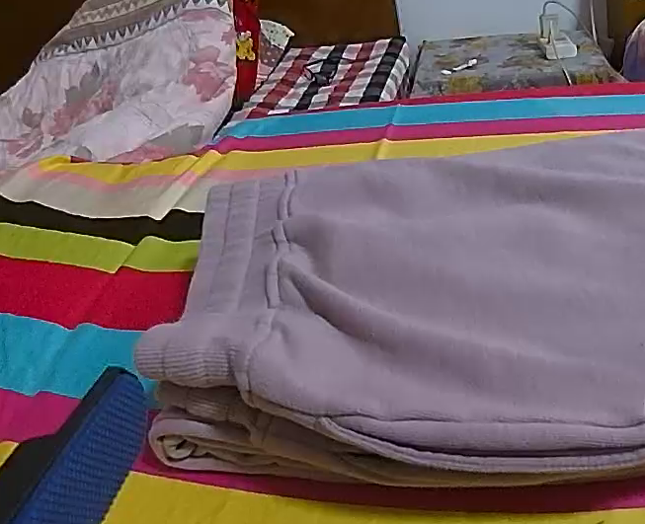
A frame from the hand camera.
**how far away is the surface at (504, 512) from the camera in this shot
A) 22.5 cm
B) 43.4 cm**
A

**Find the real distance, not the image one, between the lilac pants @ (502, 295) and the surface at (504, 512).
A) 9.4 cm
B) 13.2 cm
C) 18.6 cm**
A

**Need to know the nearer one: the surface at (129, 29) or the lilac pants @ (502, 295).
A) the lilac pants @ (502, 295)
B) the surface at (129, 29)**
A

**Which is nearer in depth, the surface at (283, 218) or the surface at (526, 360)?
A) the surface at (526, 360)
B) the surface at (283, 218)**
A

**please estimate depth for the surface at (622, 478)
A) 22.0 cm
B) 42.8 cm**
A

